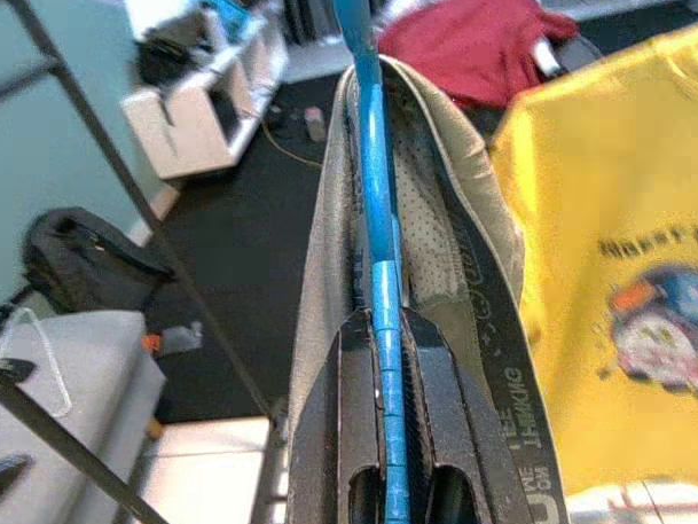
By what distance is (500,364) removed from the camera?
0.497 ft

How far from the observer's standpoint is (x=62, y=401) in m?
0.783

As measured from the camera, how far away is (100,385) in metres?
0.817

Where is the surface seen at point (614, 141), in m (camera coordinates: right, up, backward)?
(0.172, 0.078, -0.299)

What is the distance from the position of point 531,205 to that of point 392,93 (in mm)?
224

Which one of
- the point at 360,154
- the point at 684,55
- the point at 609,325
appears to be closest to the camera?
the point at 360,154

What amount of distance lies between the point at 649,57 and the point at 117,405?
93.5 cm

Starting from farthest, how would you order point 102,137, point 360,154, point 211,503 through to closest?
point 211,503 → point 102,137 → point 360,154

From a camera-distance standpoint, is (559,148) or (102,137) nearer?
(559,148)

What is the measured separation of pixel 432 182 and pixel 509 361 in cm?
6.3

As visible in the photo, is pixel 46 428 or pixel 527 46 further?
pixel 527 46

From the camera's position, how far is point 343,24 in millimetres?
111

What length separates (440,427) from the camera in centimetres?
7.3

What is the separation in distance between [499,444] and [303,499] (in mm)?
32

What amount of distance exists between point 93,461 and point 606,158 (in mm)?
531

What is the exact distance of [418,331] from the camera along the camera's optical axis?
9.3 centimetres

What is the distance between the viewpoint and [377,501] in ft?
0.228

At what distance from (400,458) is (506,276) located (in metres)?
0.088

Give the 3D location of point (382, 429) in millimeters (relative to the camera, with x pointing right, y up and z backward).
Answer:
(5, -27, -75)

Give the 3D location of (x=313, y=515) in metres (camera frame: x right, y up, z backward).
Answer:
(-0.005, -0.036, -0.064)

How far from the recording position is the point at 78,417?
759 mm

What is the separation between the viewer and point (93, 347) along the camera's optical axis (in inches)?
34.79

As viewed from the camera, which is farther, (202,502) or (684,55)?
(202,502)
